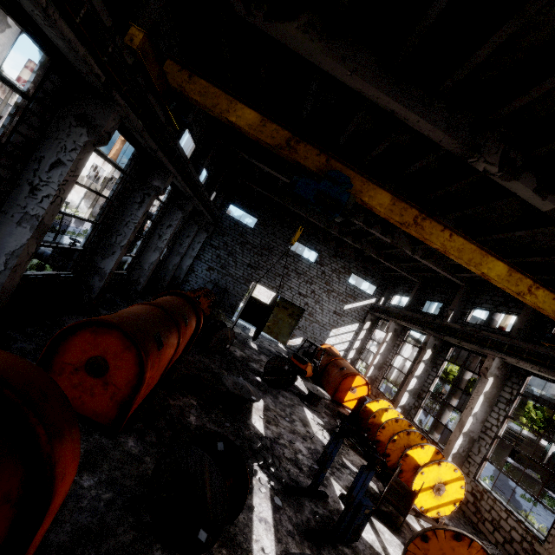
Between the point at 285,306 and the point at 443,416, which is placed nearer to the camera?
the point at 443,416

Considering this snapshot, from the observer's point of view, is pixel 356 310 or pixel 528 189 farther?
pixel 356 310

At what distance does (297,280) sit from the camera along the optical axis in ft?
83.1

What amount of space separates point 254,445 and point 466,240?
9109 millimetres

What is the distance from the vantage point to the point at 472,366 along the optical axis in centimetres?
1591

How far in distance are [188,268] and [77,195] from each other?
31.1m

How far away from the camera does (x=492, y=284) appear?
15.6m

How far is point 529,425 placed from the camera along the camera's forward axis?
146ft

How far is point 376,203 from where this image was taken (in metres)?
8.54

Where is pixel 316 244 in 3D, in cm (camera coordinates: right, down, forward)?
(362, -298, 2544)

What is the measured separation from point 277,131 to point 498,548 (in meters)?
16.2

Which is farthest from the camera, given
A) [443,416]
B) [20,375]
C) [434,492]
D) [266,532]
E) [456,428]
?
[443,416]

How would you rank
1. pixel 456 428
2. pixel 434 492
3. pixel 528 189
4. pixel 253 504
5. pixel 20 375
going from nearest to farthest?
1. pixel 20 375
2. pixel 253 504
3. pixel 528 189
4. pixel 434 492
5. pixel 456 428

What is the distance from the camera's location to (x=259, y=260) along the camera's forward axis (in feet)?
81.9

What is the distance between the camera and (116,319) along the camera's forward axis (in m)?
6.34

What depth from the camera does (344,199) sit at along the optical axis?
26.6 feet

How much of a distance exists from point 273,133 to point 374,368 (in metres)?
18.9

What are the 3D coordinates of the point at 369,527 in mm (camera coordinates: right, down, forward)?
(2534, 6864, 7613)

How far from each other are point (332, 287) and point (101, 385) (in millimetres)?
21630

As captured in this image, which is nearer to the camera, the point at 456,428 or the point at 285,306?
the point at 456,428

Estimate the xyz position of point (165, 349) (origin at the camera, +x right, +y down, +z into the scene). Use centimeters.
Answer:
(-304, 196, 752)

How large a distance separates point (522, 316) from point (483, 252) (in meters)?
6.61

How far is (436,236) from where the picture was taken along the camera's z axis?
28.7 ft
